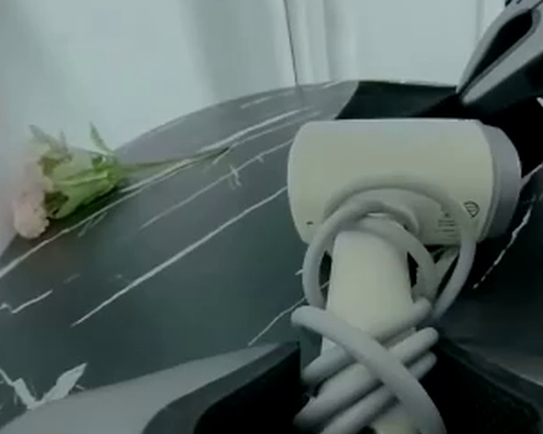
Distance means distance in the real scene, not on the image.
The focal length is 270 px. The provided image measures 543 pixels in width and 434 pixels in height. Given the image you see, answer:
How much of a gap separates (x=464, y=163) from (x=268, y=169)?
0.200m

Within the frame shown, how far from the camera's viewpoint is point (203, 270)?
181mm

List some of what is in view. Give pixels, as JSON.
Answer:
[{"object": "hair dryer", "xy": [400, 181]}]

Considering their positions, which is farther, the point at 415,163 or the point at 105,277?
the point at 105,277

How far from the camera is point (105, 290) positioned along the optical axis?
0.192 meters

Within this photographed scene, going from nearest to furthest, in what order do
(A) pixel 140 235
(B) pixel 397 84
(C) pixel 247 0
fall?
(A) pixel 140 235 → (B) pixel 397 84 → (C) pixel 247 0

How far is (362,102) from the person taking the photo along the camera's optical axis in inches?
14.89

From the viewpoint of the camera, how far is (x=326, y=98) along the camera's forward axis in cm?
46.0

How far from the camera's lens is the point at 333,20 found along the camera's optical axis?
0.634m

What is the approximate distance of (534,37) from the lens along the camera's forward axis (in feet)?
0.330

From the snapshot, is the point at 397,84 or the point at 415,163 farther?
the point at 397,84

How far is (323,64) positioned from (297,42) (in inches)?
3.75

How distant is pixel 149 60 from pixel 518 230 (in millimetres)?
813

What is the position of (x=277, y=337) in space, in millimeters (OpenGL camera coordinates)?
(1, -59, -130)

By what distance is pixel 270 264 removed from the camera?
6.67 inches

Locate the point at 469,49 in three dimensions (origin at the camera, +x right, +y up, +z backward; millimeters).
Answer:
(698, 647, -738)

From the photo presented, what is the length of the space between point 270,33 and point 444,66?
653 mm

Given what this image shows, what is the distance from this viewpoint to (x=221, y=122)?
0.453m
